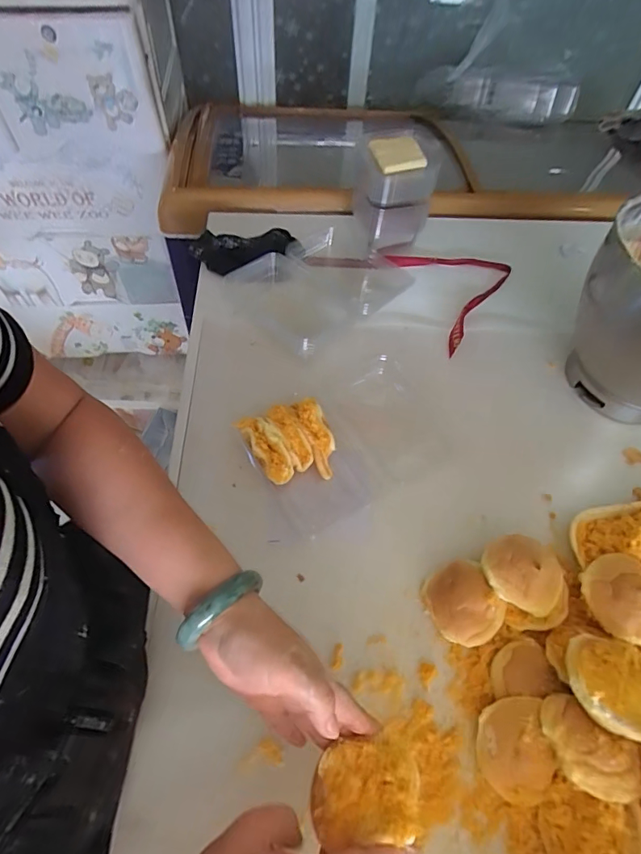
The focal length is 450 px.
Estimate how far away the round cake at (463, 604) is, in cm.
46.1
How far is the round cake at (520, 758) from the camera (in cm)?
39.0
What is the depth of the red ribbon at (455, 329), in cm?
74.9
